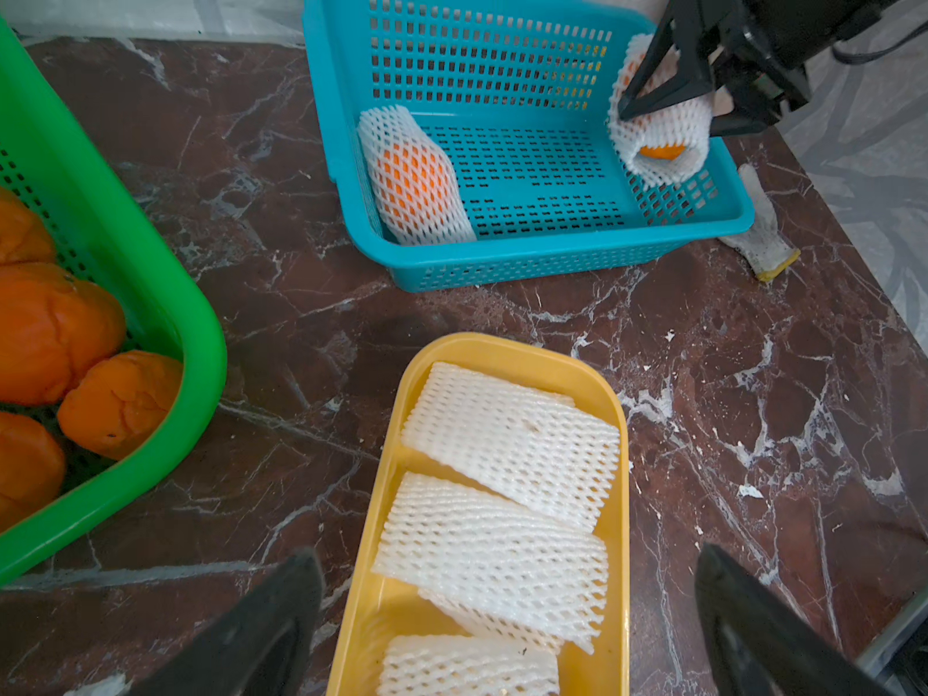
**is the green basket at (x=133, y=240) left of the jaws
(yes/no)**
yes

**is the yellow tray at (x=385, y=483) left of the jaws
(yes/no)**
yes

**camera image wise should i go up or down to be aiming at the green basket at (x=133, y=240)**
up

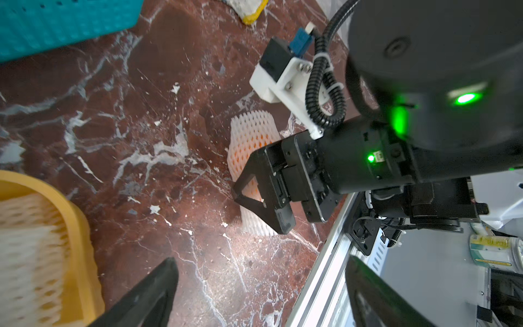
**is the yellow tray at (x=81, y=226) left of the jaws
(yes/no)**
yes

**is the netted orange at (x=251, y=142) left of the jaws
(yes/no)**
yes

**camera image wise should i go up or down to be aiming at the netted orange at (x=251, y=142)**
up

